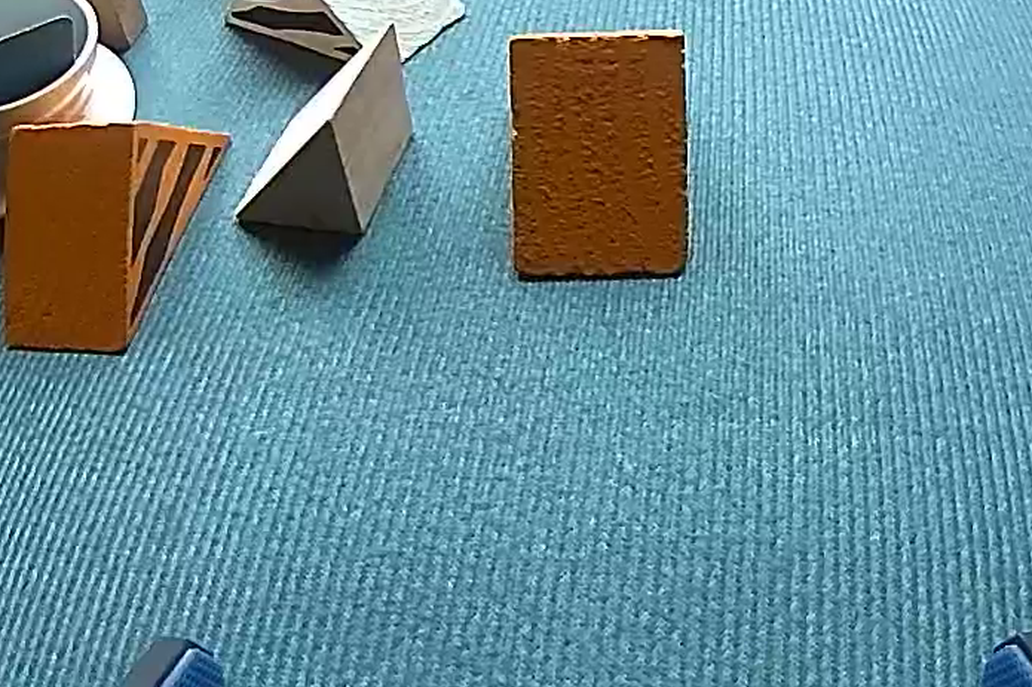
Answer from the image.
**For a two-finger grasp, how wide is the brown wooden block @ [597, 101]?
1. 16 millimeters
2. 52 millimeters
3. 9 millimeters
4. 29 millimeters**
4

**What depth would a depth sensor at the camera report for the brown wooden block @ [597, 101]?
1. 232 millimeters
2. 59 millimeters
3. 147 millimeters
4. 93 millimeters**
3

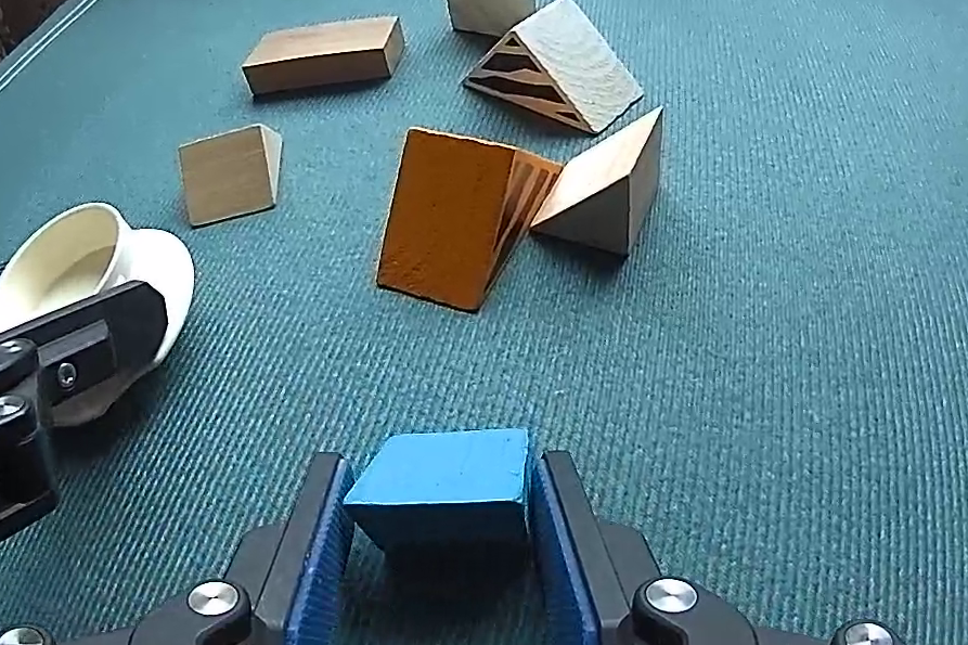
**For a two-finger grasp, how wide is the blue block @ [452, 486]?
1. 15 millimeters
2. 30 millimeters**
2

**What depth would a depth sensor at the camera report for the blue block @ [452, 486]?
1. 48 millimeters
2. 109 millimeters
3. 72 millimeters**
2

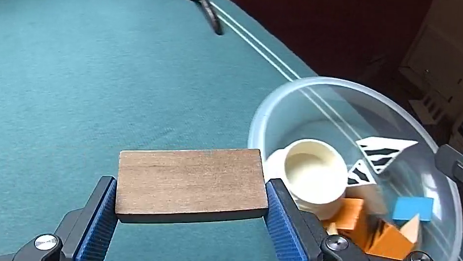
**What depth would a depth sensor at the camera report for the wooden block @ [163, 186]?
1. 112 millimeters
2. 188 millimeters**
1

